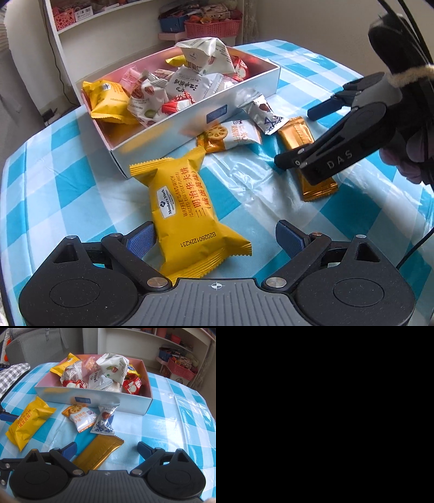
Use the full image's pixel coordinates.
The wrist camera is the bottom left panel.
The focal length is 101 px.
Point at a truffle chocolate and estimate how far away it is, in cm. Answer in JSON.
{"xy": [104, 421], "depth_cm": 15.8}
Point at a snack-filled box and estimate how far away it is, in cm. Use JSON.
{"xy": [108, 399], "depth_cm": 17.5}
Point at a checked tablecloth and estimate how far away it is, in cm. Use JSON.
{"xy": [175, 425], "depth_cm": 18.2}
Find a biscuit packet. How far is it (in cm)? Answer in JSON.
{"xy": [81, 418], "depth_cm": 17.2}
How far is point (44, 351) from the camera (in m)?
0.400
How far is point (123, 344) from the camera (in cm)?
90.6
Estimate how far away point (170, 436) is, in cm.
16.6
